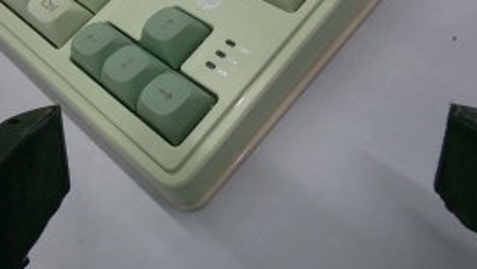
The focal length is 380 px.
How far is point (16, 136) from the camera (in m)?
0.073
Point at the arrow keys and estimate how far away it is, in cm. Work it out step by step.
Location: (144, 67)
Opposite edges: (114, 92), (146, 52)
Size in the image = √((146 - 114)² + (92 - 52)²) = 51 px
Real size ≈ 1.6 cm
Distance from the camera = focal length × real size / size in the image = 380 × 1.6 / 51 = 11.9 cm
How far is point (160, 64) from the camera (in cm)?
12.2
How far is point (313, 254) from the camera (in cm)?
10.9
